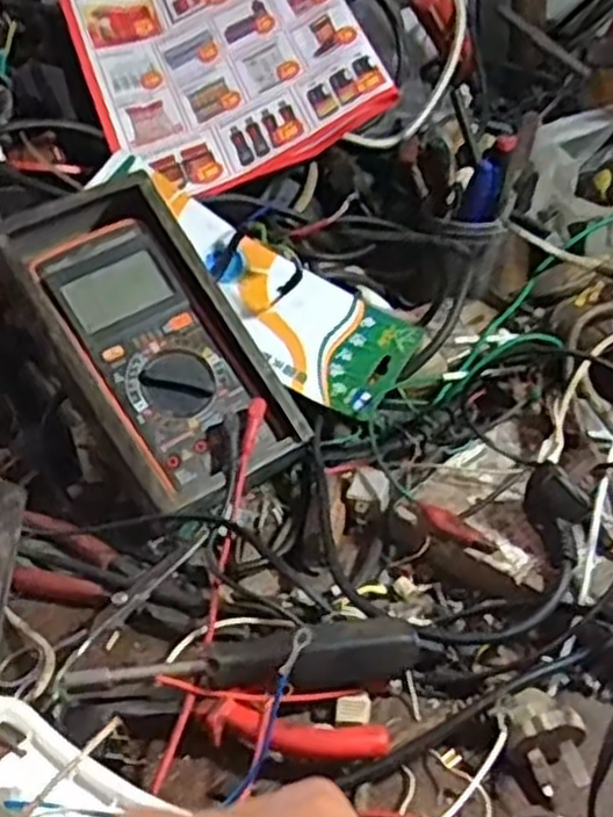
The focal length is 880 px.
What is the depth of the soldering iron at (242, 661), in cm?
40.7
